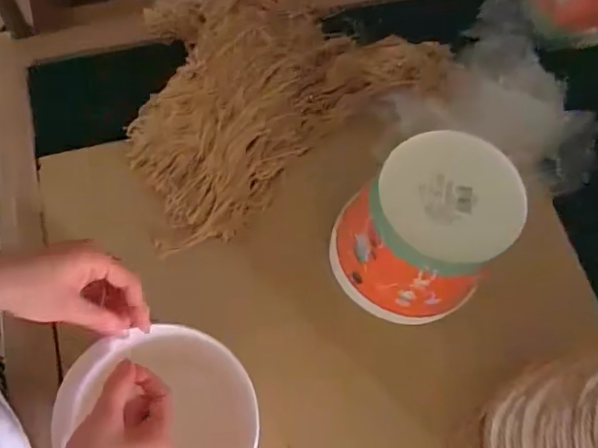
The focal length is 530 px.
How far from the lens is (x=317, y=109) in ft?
2.18

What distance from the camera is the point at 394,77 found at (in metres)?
0.66

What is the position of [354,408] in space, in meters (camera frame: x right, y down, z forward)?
(0.057, 0.194, 0.560)

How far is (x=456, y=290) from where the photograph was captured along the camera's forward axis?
0.53m

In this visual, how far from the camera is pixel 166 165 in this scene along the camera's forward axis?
0.62 metres

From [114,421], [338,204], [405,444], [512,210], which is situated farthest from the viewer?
[338,204]

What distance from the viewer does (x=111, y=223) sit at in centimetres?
60.3

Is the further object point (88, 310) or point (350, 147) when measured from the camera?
point (350, 147)

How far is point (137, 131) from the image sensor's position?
2.061 feet

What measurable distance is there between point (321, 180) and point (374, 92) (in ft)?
0.42

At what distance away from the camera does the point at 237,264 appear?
0.61m

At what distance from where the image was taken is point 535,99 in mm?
603

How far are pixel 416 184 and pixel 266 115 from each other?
0.21 m

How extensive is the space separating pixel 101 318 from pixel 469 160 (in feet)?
1.14

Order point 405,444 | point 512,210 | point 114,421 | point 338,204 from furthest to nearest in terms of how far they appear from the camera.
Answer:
point 338,204 → point 405,444 → point 512,210 → point 114,421

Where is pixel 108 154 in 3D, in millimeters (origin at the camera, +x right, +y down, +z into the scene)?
(-230, -84, 624)

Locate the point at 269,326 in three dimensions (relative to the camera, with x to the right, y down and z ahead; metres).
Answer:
(-0.034, 0.114, 0.591)

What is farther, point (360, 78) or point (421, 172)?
point (360, 78)

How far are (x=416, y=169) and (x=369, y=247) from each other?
8.3 centimetres

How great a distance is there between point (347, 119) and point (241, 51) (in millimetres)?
150

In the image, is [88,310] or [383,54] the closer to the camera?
[88,310]

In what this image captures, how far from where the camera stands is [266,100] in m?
0.63

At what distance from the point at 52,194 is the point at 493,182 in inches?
18.59
